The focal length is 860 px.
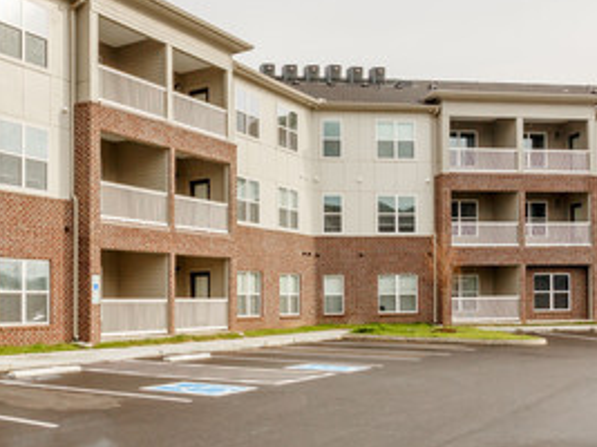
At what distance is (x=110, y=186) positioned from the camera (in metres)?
23.6

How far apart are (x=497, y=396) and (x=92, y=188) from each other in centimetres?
1179

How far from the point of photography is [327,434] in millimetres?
10785

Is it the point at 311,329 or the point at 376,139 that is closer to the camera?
the point at 311,329

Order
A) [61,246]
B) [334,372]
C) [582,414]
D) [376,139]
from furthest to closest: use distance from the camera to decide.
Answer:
[376,139], [61,246], [334,372], [582,414]

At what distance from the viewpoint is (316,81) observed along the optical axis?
140 ft

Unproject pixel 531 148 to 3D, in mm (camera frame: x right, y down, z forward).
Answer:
(10531, -3545, 42196)

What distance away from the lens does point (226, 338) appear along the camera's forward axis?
26516mm

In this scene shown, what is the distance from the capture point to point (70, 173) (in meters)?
22.5

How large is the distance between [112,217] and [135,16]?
605 centimetres

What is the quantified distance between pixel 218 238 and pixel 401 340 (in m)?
7.23

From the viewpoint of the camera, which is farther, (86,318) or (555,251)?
(555,251)

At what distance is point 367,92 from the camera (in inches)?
1621

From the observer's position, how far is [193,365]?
1939 centimetres

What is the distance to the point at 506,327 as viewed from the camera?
38.4 meters

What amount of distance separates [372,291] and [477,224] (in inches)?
215

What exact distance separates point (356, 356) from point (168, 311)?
606 cm

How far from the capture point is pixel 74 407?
1215 centimetres

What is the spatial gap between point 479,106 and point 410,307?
367 inches

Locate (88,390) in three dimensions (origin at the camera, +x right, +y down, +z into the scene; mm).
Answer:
(-3507, 2788, 14247)

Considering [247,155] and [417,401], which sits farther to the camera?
[247,155]

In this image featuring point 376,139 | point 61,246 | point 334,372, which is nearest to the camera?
point 334,372

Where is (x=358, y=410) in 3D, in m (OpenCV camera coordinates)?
(0.82, 2.68, 13.03)
